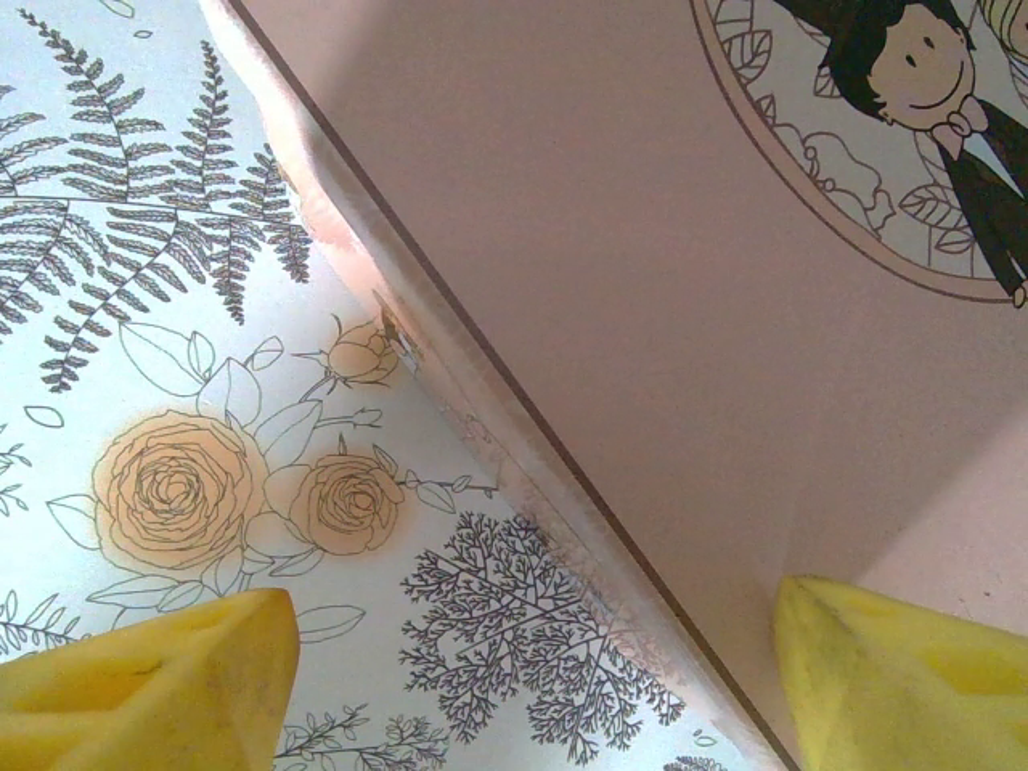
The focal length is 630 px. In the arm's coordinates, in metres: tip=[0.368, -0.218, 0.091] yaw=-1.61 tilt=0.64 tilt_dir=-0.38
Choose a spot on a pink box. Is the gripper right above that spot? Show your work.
Pink box: at (643, 241)
Going straight down, the gripper lands at: (461, 556)
Offset right in the picture ~ 0.016 m
Offset up in the picture ~ 0.056 m
Picture right, in the arm's axes = (cos(yaw), sin(yaw)) = (cos(-1.61), sin(-1.61)) = (-0.039, -0.999)
Picture up, in the arm's axes = (-sin(yaw), cos(yaw)) = (0.999, -0.039)
Move = offset right * picture right + offset up * picture up = 0.016 * (-0.039, -0.999) + 0.056 * (0.999, -0.039) = (0.055, -0.018) m
Target = tip + move = (0.368, -0.218) + (0.055, -0.018) = (0.423, -0.236) m
Length of the move = sqrt(0.055**2 + (-0.018)**2) = 0.058 m
Lined up (within 0.02 m)? 0.058 >= 0.02, so no
